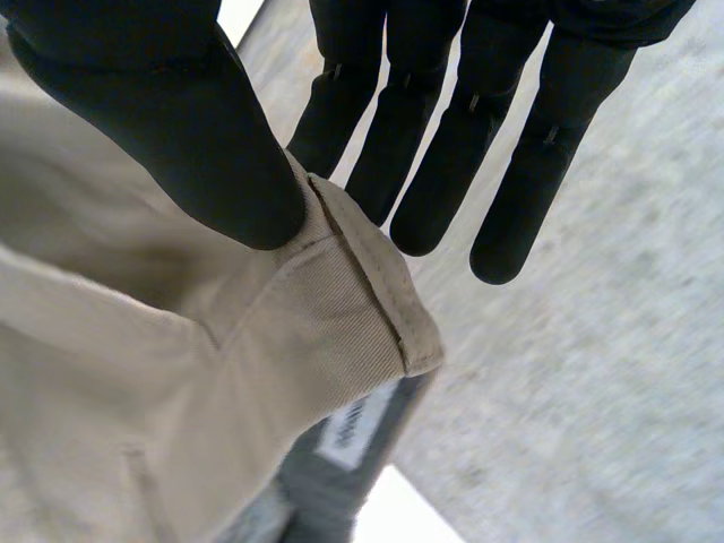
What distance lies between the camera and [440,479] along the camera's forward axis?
0.57 meters

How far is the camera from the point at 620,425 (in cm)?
48.6

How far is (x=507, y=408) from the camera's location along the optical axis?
544 millimetres

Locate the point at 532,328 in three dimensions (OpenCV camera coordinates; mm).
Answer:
(212, 74, 542)

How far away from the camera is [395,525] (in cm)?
53.2

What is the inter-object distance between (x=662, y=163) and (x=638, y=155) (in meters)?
0.03

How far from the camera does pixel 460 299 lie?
0.59 metres

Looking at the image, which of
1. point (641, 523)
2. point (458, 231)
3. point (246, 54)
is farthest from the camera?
point (246, 54)

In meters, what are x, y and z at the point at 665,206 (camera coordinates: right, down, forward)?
(0.344, -0.069, 0.493)

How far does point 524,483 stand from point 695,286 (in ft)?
0.95

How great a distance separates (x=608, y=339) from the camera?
0.50 m

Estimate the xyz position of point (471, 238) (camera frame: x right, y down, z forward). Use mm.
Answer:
(150, -39, 592)

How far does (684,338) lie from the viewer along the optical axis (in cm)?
46.9

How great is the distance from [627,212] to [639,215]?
0.01 metres

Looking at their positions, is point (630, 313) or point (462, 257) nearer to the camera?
point (630, 313)

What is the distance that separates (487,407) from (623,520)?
0.18 meters

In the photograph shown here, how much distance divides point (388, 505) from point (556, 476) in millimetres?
208

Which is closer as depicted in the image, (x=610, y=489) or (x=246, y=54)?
(x=610, y=489)

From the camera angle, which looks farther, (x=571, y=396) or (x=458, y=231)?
(x=458, y=231)

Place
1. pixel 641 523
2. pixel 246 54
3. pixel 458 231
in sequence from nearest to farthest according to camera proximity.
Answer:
pixel 641 523 < pixel 458 231 < pixel 246 54

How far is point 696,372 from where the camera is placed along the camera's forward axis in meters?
0.46

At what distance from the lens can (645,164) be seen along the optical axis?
50.8 cm

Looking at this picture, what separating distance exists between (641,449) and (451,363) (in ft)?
0.73
